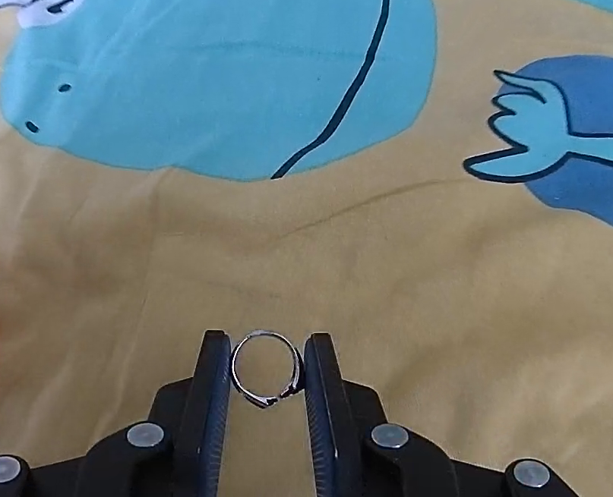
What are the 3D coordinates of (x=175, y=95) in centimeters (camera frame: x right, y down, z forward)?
(-6.9, -8.1, 23.3)

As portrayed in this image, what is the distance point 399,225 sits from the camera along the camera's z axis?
0.597 ft

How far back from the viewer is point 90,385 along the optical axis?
167mm

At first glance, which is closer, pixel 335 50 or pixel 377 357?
pixel 377 357

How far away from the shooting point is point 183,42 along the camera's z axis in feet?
0.849

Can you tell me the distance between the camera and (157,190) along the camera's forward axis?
202 mm

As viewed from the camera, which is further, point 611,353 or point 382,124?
point 382,124

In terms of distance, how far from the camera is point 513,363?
0.154 m

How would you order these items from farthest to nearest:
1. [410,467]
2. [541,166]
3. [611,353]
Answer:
[541,166]
[611,353]
[410,467]

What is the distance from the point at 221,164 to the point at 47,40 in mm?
212

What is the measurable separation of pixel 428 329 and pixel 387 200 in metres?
0.054

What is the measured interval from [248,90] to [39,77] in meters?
0.160

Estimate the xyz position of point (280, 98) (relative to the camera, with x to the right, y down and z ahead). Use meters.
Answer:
(-0.012, -0.074, 0.224)

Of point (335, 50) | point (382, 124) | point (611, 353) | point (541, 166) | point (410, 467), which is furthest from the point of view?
point (335, 50)

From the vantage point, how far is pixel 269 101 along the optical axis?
0.734 feet

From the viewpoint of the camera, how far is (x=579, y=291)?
15.9 cm

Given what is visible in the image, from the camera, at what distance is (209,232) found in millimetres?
190

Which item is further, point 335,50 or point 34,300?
point 335,50

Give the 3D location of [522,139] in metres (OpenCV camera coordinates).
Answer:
(0.098, -0.048, 0.192)

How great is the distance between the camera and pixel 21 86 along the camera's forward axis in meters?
0.264

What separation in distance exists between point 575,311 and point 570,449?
0.052m

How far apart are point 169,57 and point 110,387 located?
0.624 ft

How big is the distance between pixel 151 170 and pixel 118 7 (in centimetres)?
18.0
